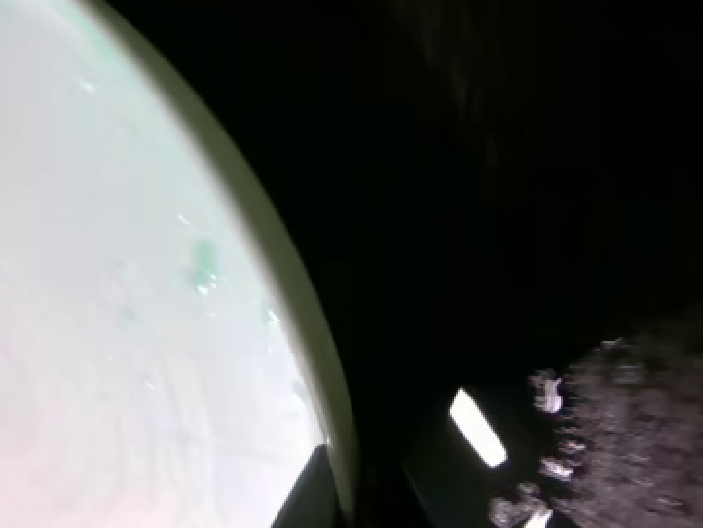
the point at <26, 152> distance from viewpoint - 11.7 centimeters
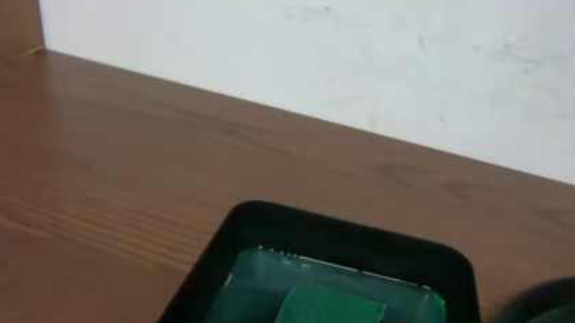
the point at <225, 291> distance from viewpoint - 32.5 centimeters
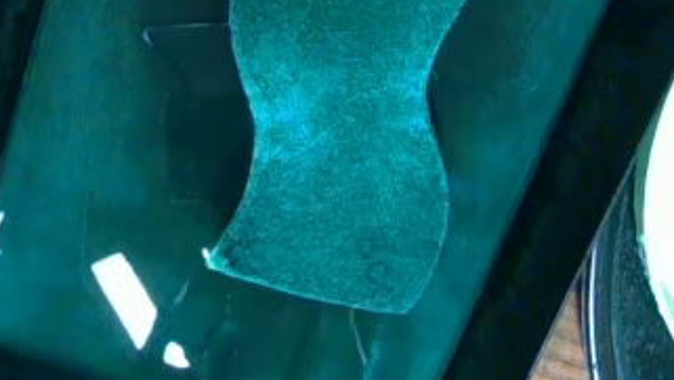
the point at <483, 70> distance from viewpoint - 22.8 centimeters
